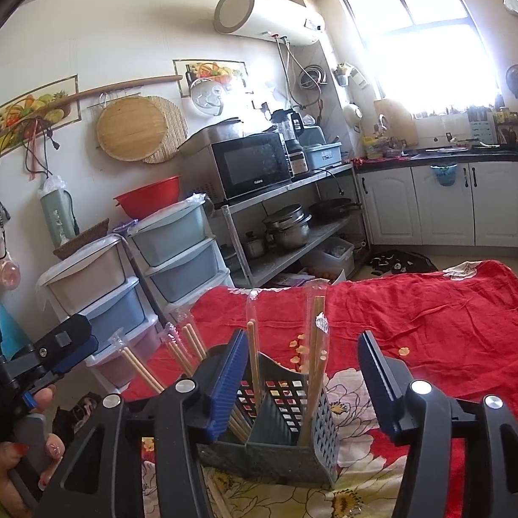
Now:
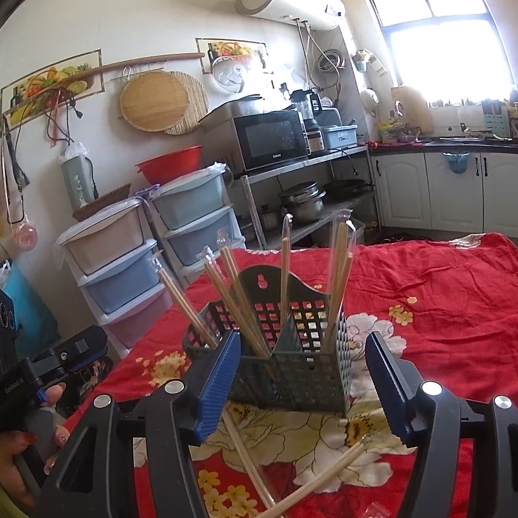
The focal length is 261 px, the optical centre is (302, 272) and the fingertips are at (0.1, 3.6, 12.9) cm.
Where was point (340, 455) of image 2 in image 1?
out of view
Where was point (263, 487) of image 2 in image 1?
out of view
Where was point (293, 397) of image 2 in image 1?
[276, 471]
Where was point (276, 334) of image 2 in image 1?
[255, 407]
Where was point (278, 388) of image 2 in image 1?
[260, 463]
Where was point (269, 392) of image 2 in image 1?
[251, 466]
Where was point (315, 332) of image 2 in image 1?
[296, 407]
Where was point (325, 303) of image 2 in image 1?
[303, 382]
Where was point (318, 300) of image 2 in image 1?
[295, 380]
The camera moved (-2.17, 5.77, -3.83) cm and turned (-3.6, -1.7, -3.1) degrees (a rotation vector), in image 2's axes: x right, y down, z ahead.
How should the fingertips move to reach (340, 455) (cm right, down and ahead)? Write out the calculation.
Match in image 1: out of view, so can't triangulate
Depth ≈ 21.5 cm
Right of the camera ≈ 3.9 cm
Down from the camera ≈ 18.6 cm
From the fingertips = (right, down, depth) − fingertips = (3.9, 18.6, 21.5) − (0.1, 3.6, 12.9) = (3.8, 15.0, 8.6) cm
Between the fingers? no
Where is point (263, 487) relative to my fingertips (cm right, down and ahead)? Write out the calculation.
Match in image 1: out of view, so can't triangulate
Depth ≈ 19.3 cm
Right of the camera ≈ -4.0 cm
Down from the camera ≈ 21.6 cm
From the fingertips = (right, down, depth) − fingertips = (-4.0, 21.6, 19.3) − (0.1, 3.6, 12.9) = (-4.1, 18.0, 6.4) cm
Between the fingers? no
